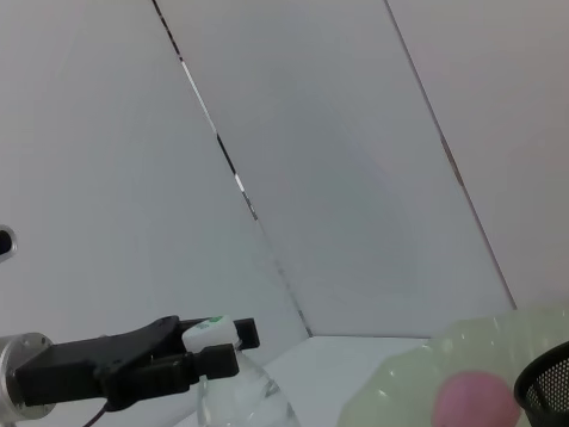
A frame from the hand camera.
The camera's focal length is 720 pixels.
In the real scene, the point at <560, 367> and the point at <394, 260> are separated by 15.8in, point to point.
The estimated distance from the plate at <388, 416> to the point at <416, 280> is 9.2in.
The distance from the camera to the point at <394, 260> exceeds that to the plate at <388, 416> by 8.9in.
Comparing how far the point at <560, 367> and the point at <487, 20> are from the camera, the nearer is the point at <560, 367>.
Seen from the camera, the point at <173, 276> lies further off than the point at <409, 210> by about 8.2in.
